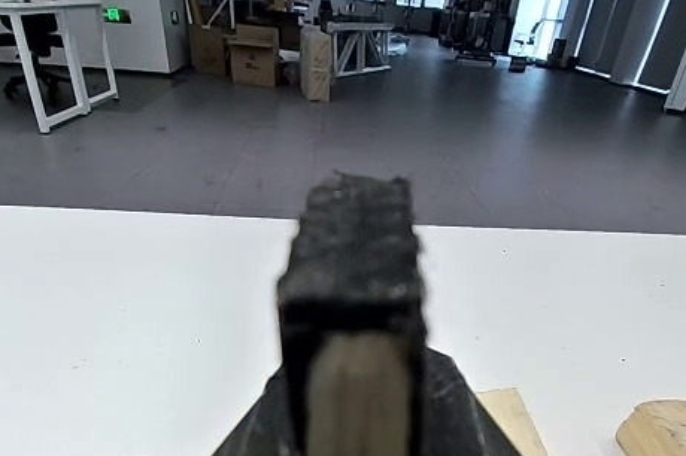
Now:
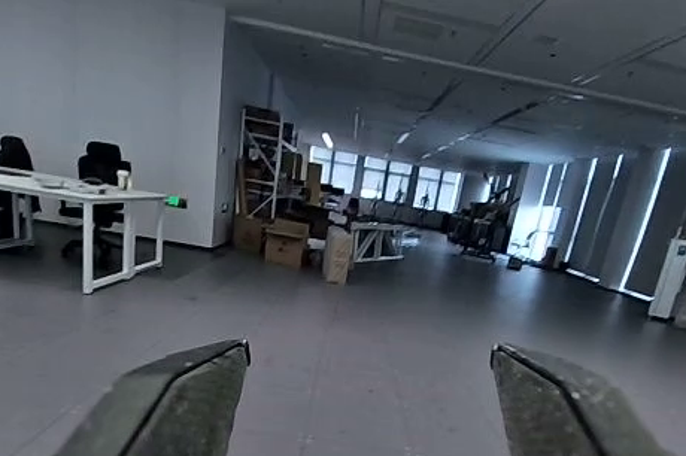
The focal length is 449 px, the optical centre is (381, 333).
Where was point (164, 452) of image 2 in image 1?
on the gripper
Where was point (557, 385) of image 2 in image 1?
on the gripper
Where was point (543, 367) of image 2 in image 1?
on the gripper
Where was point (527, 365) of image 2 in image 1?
on the gripper
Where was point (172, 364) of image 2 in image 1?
on the gripper
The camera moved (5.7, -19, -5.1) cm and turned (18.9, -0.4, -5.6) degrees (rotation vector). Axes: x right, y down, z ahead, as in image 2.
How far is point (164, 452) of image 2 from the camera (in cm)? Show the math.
Same point in image 1: it moves with the camera, so can't triangulate
Depth by eye ≈ 6.6 cm
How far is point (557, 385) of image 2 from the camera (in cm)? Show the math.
Same point in image 1: it moves with the camera, so can't triangulate
Depth by eye ≈ 7.2 cm
